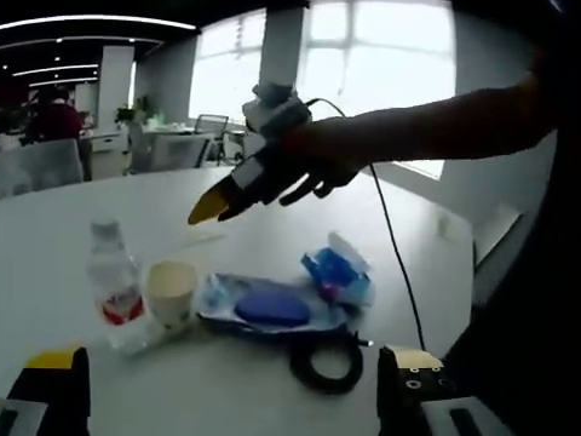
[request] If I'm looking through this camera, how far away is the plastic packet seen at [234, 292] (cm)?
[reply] 37.7
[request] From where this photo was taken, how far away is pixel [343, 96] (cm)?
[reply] 229.6
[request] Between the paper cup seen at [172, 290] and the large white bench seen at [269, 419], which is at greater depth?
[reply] paper cup
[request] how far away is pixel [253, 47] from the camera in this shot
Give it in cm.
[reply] 288.5
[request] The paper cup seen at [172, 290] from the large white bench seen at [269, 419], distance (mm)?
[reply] 188
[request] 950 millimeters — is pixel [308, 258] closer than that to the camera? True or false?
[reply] True.
